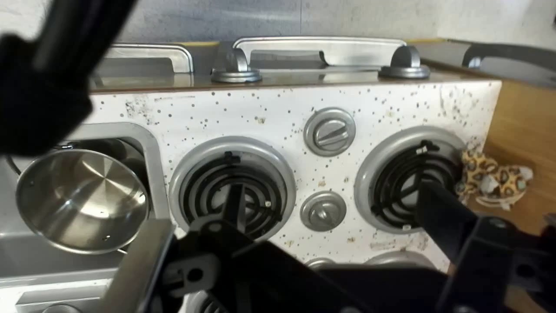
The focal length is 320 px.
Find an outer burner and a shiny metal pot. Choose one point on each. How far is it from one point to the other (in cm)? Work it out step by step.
Outer burner: at (230, 160), depth ≈ 29.9 cm
Shiny metal pot: at (84, 203), depth ≈ 34.9 cm
Difference across the image ≈ 17.4 cm
Depth difference = 34.9 - 29.9 = 5.0 cm
Total distance = sqrt(difference across the image^2 + depth difference^2) = sqrt(17.4^2 + 5.0^2) = 18.1 cm
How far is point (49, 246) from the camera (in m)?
0.36
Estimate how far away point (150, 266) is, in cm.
9.2
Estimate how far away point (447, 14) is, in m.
0.83
